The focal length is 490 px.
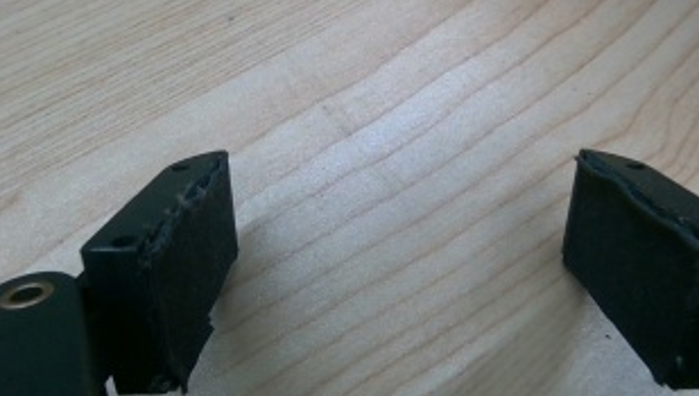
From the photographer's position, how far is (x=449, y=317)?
9.8 centimetres

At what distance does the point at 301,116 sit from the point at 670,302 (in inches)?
3.32

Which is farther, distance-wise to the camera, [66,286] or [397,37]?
[397,37]

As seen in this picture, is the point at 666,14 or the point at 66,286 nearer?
the point at 66,286

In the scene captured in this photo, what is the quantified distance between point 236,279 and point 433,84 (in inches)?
2.60

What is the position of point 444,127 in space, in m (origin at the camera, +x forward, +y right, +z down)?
(0.117, 0.023, -0.017)

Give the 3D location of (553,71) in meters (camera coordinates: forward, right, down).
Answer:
(0.123, 0.052, -0.032)

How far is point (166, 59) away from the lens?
128mm

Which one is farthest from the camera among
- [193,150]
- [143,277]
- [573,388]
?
[193,150]

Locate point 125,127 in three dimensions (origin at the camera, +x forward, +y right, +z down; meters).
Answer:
(0.119, -0.053, -0.017)

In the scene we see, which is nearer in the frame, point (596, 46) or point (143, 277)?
point (143, 277)

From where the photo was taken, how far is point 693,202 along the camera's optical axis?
6.9 cm

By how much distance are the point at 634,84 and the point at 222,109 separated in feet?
0.34

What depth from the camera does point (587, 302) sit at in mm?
98

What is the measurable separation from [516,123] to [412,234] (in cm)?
3.9

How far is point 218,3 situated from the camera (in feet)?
0.45

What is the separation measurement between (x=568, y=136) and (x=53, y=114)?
0.408 feet

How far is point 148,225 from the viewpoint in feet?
0.22

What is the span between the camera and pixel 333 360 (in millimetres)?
95

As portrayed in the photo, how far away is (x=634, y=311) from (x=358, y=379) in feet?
0.16

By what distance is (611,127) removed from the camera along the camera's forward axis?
0.12 meters

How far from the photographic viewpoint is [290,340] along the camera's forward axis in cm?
9.7

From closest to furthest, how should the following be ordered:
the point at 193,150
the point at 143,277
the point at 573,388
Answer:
the point at 143,277 → the point at 573,388 → the point at 193,150
